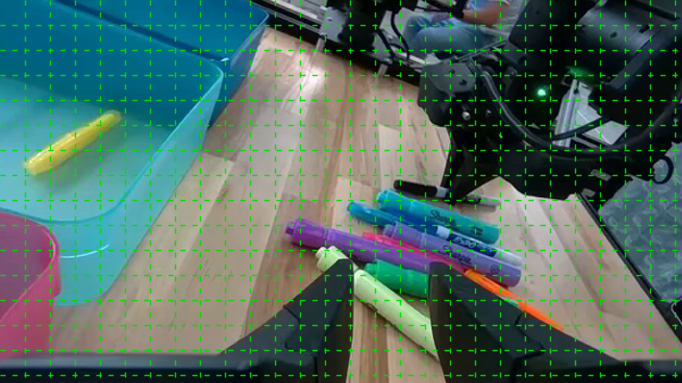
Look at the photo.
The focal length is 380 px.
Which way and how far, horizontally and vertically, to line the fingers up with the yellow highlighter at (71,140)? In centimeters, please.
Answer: left: 20.1 centimetres and up: 1.7 centimetres
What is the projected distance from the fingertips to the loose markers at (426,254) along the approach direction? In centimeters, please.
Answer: 18.2 centimetres
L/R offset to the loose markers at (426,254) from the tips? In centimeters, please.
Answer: right: 4.0 centimetres
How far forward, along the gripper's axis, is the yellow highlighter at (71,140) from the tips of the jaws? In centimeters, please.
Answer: 14.9 centimetres
